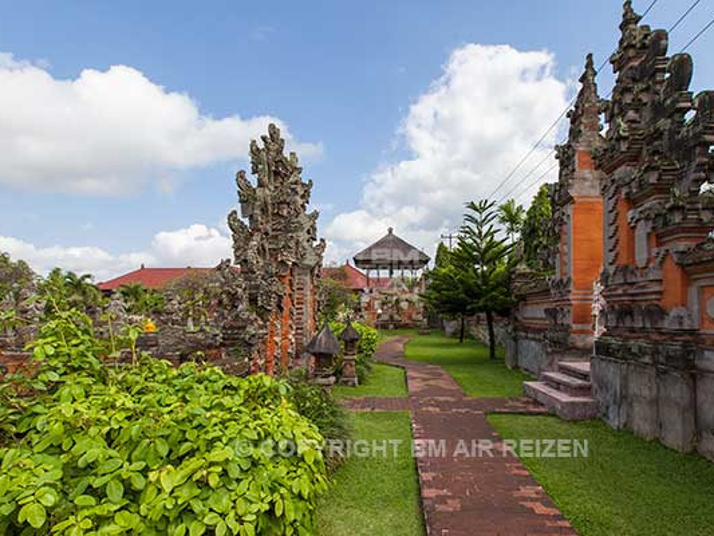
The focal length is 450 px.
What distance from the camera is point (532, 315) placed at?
511 inches

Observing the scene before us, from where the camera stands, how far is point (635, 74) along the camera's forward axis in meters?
6.91

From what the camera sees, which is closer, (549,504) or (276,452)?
(276,452)

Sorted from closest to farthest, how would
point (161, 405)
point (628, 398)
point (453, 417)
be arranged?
1. point (161, 405)
2. point (628, 398)
3. point (453, 417)

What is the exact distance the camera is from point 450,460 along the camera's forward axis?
5361mm

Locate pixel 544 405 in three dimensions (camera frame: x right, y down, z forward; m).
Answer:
(3.46, 2.53, 7.99)

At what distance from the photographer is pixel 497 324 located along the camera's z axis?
71.5 ft

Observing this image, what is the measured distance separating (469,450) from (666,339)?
2.92m

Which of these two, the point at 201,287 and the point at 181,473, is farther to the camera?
the point at 201,287

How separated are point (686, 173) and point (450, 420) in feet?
16.2

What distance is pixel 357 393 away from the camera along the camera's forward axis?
1009 centimetres

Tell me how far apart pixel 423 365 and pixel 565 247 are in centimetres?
619

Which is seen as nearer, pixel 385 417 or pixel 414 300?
pixel 385 417

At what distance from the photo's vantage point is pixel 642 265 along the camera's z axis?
20.1ft

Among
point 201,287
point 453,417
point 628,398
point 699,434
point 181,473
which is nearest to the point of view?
point 181,473

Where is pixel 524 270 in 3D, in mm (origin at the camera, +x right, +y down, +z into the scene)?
(5384, 67, 13950)

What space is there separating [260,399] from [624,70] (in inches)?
311

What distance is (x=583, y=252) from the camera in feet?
33.8

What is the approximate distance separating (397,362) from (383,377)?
321 cm

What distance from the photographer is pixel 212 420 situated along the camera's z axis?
216cm

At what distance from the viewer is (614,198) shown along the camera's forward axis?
7.10m

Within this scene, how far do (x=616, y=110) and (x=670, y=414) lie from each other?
16.5 ft

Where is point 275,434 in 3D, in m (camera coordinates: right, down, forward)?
(-0.38, 0.78, 2.14)
